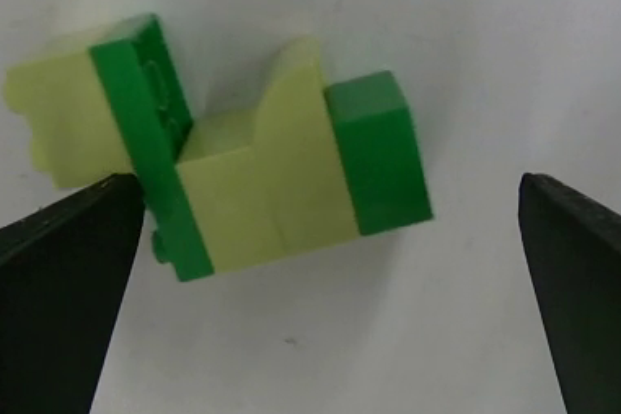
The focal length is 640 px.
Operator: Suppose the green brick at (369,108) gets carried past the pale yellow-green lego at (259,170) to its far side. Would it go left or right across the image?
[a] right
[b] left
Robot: b
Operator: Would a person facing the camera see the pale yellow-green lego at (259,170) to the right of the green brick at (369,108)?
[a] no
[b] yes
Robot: b
